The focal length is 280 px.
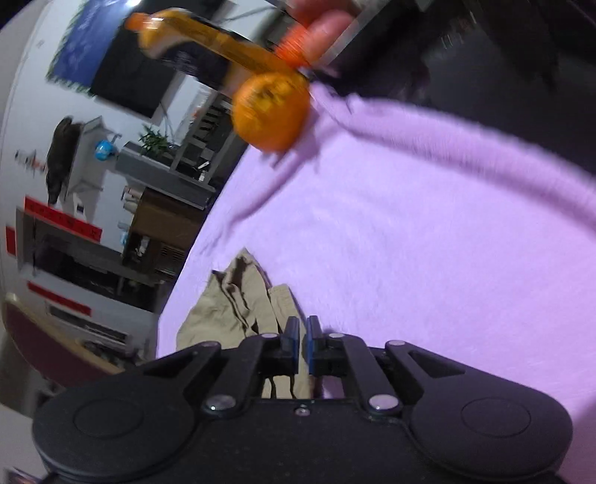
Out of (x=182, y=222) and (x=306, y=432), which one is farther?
(x=182, y=222)

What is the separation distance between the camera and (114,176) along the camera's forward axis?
2.035 metres

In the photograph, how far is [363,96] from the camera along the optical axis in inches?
8.90

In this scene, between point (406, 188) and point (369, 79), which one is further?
point (369, 79)

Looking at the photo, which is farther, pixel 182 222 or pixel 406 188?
pixel 182 222

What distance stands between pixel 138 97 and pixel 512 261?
253.1 cm

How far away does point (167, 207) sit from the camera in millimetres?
2067

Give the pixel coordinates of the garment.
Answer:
(231, 309)

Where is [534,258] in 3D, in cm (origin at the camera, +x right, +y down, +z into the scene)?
(9.2, 0.1, 8.0)

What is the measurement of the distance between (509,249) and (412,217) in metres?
0.061

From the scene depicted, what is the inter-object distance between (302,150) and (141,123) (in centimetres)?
232.9

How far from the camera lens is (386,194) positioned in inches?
6.59

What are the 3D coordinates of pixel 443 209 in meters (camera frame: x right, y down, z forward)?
(0.073, -0.025, 0.128)

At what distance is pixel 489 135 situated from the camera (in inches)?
4.24

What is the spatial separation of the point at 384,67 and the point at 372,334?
0.243 m

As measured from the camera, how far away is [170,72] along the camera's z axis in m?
1.652

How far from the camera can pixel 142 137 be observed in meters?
1.879

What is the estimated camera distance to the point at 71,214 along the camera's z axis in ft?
6.840
